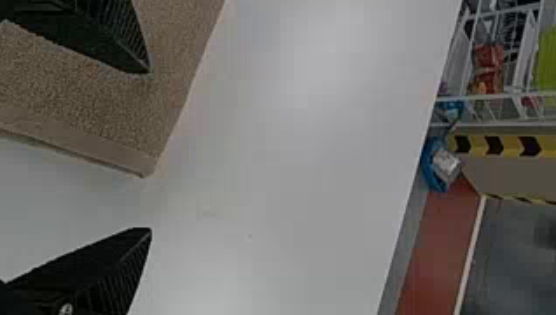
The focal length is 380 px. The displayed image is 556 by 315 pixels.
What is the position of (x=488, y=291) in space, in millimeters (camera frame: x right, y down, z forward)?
(1797, 1141, 3173)

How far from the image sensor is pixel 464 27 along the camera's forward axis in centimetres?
217.0

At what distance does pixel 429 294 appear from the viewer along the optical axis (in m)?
2.396

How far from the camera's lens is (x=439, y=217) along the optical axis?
8.056ft

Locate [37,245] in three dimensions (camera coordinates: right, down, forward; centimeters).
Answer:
(-15.6, 5.7, 25.3)

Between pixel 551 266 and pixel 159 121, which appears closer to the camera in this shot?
pixel 159 121

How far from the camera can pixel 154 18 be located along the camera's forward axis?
28.4 centimetres

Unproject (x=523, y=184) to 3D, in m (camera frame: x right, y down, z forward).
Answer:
(1.635, 0.181, 2.453)

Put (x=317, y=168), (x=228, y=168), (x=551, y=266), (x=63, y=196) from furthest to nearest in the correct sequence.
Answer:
(x=551, y=266) → (x=317, y=168) → (x=228, y=168) → (x=63, y=196)

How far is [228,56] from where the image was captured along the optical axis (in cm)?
34.3

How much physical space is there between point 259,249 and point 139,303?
12.1 cm

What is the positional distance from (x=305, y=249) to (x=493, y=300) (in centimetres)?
359.9

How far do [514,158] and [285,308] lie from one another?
2.349m

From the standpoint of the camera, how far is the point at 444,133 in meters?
2.037

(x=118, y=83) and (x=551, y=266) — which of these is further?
(x=551, y=266)

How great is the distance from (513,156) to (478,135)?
0.226m

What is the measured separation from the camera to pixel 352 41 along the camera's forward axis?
0.461 meters

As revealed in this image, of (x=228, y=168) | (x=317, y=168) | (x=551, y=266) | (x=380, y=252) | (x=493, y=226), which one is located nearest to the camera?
(x=228, y=168)

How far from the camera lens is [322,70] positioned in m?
0.428

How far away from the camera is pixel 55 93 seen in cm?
24.4

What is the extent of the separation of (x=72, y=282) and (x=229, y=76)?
0.788ft

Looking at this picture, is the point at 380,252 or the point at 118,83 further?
the point at 380,252

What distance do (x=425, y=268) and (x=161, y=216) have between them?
237.6 cm
